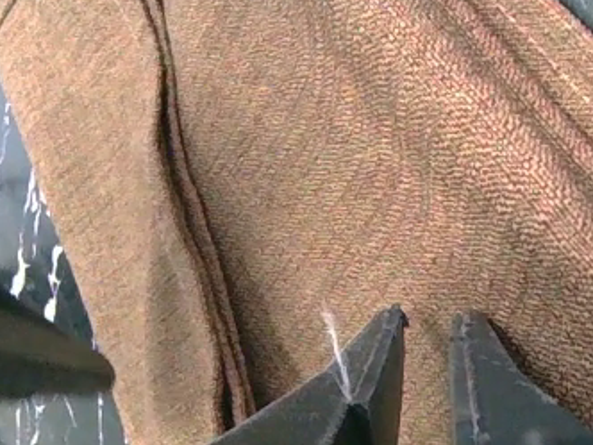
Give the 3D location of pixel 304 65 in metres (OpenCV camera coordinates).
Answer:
(0.002, -0.036, 0.180)

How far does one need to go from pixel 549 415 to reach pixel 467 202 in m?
0.058

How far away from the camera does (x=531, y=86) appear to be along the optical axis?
13.0 cm

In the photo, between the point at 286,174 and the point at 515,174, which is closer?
the point at 515,174

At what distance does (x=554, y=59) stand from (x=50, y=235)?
242 millimetres

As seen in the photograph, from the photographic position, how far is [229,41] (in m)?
0.204

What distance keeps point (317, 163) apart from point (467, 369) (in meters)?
0.082

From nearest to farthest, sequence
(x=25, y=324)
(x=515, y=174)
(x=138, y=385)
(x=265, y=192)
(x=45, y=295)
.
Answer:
1. (x=515, y=174)
2. (x=25, y=324)
3. (x=265, y=192)
4. (x=138, y=385)
5. (x=45, y=295)

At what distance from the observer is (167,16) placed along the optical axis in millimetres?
232

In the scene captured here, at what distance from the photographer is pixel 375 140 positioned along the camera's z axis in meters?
0.161

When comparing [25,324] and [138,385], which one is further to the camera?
[138,385]

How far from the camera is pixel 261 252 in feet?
0.657

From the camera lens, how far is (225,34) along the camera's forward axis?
205 millimetres

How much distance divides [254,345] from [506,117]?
0.101m

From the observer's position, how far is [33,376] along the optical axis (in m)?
0.161

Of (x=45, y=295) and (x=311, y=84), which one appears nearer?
(x=311, y=84)

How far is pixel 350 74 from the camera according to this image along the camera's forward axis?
16.4 cm

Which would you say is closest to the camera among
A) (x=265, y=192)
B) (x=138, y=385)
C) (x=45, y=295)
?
(x=265, y=192)

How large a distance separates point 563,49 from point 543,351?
0.175ft

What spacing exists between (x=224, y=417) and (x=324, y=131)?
7.8cm

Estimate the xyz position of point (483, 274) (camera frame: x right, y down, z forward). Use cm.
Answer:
(3.4, 1.0, 14.0)

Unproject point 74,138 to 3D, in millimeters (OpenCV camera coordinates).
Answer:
(-68, -27, 266)

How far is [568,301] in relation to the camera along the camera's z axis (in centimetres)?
12.3
